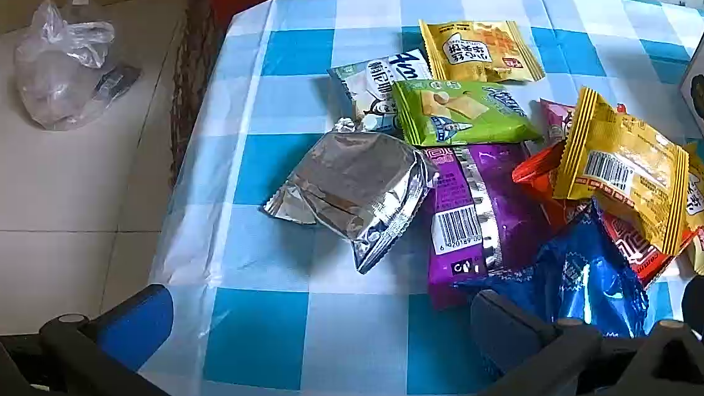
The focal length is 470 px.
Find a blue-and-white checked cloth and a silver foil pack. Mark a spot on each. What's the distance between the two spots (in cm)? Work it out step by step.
Blue-and-white checked cloth: at (275, 318), depth ≈ 25.1 cm
Silver foil pack: at (356, 186), depth ≈ 24.1 cm
Offset across the image ≈ 8.5 cm
Depth offset = 25.1 − 24.1 = 1.0 cm
Total distance = √(offset across the image² + depth offset²) = √(8.5² + 1.0²) = 8.6 cm
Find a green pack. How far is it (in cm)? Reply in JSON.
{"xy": [462, 121], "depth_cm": 25.7}
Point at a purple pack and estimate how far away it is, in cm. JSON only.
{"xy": [469, 211], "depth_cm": 23.8}
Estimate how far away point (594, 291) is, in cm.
18.0
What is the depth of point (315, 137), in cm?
31.4
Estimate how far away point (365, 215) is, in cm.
22.7
